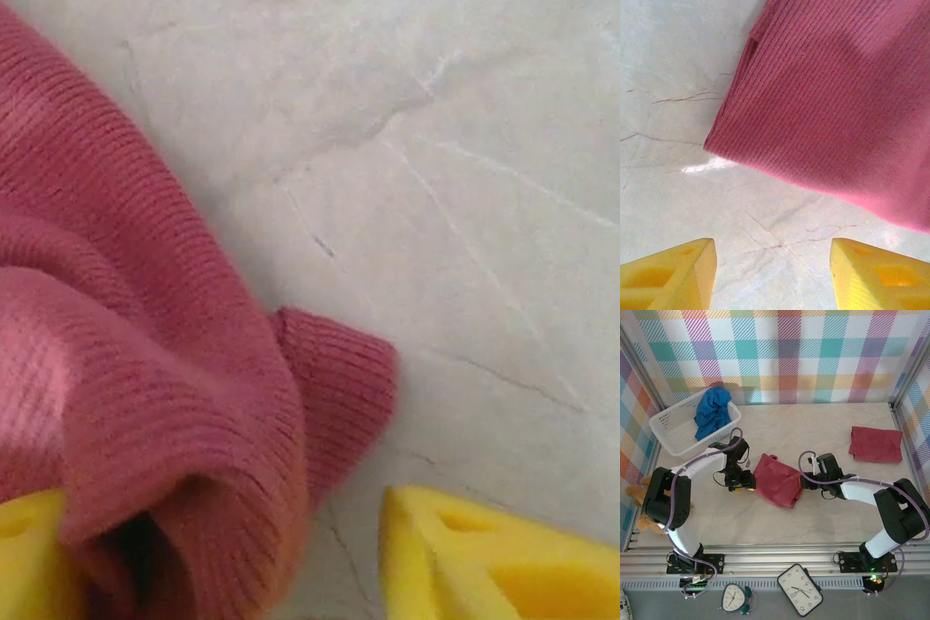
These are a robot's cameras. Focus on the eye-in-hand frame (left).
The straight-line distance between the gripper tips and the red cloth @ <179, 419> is 2.0 cm.
